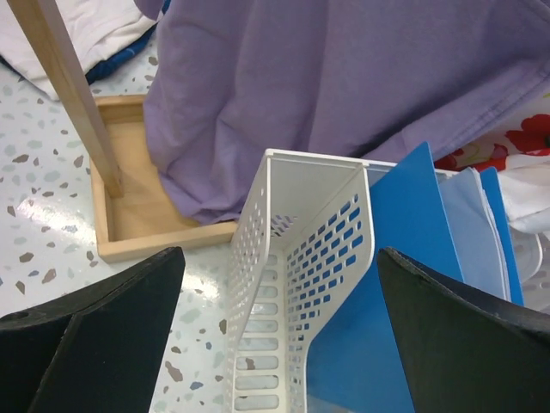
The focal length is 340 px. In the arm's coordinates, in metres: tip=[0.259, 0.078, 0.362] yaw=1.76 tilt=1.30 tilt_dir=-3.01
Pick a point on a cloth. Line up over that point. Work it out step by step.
Cloth: at (356, 77)
Where the gripper would land: (223, 325)
Offset right in the picture ≈ 0.074 m
Offset up in the picture ≈ 0.169 m
Picture right, in the arm's axes = (cos(yaw), sin(yaw)) = (cos(1.76), sin(1.76)) = (-0.188, 0.982)
Picture up, in the arm's axes = (-sin(yaw), cos(yaw)) = (-0.982, -0.188)
Move = offset right × picture right + offset up × picture up = 0.074 × (-0.188, 0.982) + 0.169 × (-0.982, -0.188) = (-0.180, 0.041) m
New position = tip + move = (0.259, 0.078) + (-0.180, 0.041) = (0.079, 0.119) m
Length of the move = √((-0.180)² + 0.041²) = 0.185 m
Lined up before the move (within 0.02 m)? 0.185 ≥ 0.02, so no
